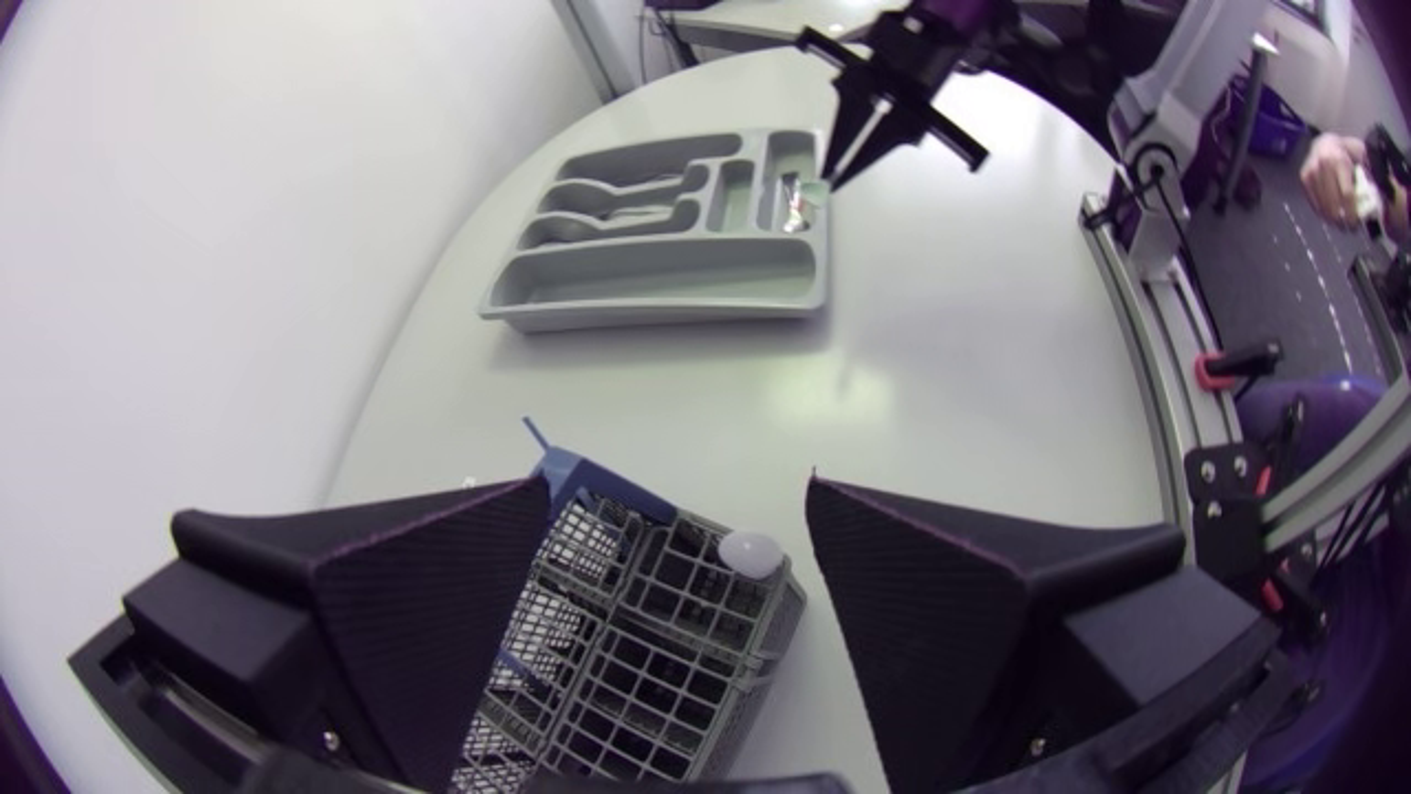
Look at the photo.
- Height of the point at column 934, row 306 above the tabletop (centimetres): 0.0
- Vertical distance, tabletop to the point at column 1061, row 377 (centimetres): 0.0
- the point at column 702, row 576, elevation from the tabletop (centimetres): 11.2
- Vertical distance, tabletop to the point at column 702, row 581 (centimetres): 11.2
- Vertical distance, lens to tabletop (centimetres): 35.0
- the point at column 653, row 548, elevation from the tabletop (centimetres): 11.8
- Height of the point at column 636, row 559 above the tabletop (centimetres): 11.9
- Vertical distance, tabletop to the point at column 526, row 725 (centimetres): 12.1
